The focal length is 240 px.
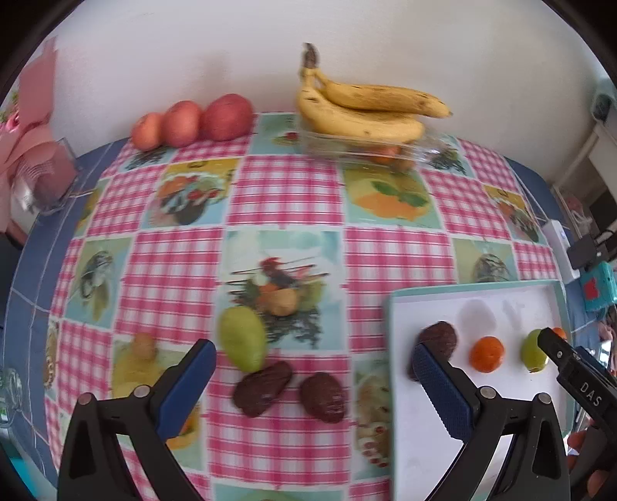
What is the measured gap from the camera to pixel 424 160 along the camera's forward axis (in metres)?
0.24

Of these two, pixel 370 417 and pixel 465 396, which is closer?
pixel 465 396

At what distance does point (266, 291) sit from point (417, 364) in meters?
0.15

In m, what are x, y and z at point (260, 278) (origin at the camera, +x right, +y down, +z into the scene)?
(-0.048, 0.007, 0.217)

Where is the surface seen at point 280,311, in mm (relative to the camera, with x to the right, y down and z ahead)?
(-26, 33, 190)

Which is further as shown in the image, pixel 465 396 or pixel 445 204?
pixel 445 204

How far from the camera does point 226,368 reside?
0.18 m

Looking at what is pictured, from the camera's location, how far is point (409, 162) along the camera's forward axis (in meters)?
0.27

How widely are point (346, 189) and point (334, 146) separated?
53 millimetres

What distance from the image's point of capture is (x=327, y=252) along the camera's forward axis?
0.23 m

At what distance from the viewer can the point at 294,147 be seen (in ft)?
0.99

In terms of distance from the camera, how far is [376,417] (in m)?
0.17

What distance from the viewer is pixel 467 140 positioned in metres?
0.35

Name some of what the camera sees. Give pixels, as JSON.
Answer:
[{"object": "clear container", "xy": [370, 150]}]

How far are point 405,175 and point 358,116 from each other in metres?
0.10

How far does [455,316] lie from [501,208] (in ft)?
0.72

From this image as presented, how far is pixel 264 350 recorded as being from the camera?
168 mm

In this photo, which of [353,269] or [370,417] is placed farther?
[353,269]
